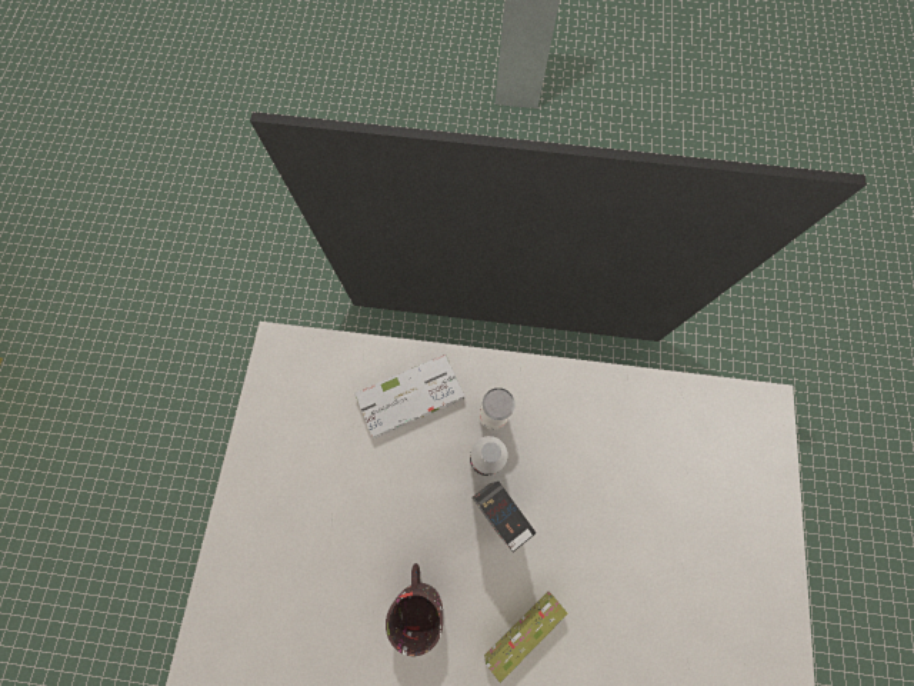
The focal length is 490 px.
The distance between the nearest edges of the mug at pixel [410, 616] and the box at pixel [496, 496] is 132 millimetres.
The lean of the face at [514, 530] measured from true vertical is 90 degrees.
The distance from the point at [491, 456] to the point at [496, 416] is 73 millimetres.
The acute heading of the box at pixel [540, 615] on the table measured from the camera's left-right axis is 41 degrees.
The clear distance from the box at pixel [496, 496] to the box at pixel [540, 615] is 113 millimetres.
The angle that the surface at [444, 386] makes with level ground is 0 degrees.
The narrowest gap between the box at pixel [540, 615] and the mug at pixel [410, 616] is 86 millimetres.
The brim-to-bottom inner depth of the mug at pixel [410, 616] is 97 millimetres.
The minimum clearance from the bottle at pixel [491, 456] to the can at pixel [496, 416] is 25 millimetres.
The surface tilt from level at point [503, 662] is 1 degree.
